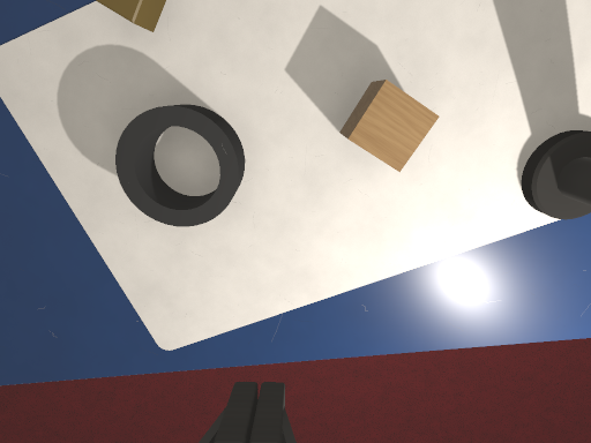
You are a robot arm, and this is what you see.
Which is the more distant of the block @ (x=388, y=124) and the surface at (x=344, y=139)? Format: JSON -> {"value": "surface at (x=344, y=139)"}
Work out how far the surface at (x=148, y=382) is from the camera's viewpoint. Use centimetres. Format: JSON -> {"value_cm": 157.0}
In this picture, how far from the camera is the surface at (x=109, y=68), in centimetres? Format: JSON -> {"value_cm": 33.0}
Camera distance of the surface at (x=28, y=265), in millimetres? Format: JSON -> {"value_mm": 398}
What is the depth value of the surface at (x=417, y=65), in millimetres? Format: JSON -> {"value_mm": 333}
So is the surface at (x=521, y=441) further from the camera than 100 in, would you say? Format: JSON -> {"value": false}
